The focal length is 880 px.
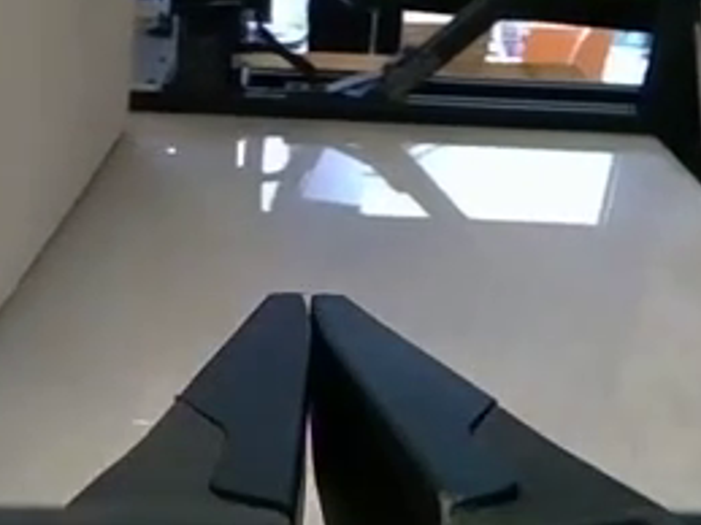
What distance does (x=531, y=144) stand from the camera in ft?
2.342

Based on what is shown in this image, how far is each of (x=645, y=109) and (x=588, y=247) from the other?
0.206 m

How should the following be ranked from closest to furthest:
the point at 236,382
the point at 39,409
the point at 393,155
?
the point at 236,382, the point at 39,409, the point at 393,155

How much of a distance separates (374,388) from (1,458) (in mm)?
333

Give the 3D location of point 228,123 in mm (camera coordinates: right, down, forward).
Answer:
(-100, -114, 706)

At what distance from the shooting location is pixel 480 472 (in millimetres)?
66

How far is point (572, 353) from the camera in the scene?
0.478 metres

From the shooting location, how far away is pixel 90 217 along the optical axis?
1.808ft

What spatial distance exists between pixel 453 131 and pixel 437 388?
0.658 metres

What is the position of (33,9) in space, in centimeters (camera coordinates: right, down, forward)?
(-15.7, -12.6, 41.0)

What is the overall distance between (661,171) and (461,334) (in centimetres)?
28.3

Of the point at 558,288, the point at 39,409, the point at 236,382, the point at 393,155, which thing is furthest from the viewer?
the point at 393,155

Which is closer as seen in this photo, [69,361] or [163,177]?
[69,361]

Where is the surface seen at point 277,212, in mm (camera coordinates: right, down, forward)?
(-49, -33, 579)

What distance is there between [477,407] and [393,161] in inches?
23.51

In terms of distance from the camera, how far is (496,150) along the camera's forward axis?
69.8cm

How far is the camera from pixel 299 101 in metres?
0.710

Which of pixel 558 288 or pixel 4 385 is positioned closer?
pixel 4 385

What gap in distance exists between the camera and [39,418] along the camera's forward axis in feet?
1.279

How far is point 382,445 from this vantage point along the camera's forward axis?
72 mm

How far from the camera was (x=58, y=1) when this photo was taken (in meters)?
0.440

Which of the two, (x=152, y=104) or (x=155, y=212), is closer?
(x=155, y=212)
